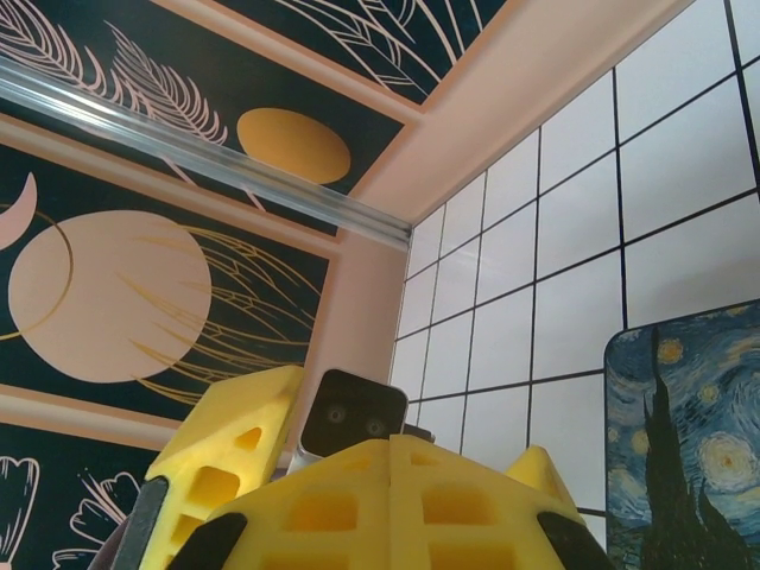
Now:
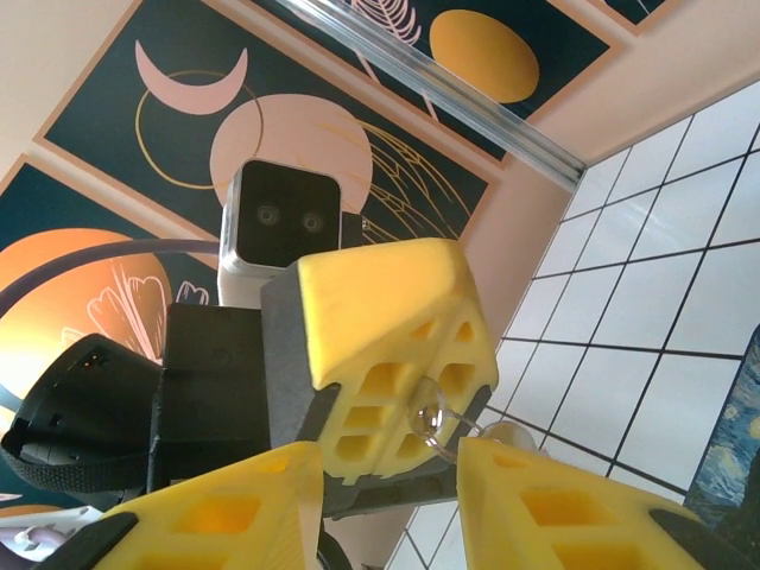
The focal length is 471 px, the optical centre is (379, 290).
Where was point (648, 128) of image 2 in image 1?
[454, 186]
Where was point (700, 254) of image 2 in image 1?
[531, 288]
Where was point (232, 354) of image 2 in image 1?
moved
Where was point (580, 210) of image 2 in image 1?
[419, 267]
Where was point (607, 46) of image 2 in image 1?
[402, 125]
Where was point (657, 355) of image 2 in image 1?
[527, 387]
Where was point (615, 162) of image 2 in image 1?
[436, 218]
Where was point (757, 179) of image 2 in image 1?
[552, 216]
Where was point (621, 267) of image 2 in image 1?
[471, 313]
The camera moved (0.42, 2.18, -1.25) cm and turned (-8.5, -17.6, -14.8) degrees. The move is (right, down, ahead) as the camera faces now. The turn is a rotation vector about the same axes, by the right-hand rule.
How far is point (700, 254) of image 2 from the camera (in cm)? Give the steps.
Same point in image 1: (531, 288)
Lens distortion: small
Corrected for the turn = (531, 288) rotated by (8.5, 17.6, 14.8) degrees = (719, 279)
Parallax in y = 279 - 254 = 25 px
Pixels from centre = 279 - 290 = -11 px
Depth = (focal length · move down - pixels from centre · move ahead) / parallax = (471 · 2.18 - (-11) · (-1.25)) / 25 = (1026.78 - 13.75) / 25 = 1013.03 / 25 = 40.5 cm
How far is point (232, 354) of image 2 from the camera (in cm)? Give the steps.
Same point in image 1: it moved, so can't triangulate
Depth by eye ≈ 15.0 cm
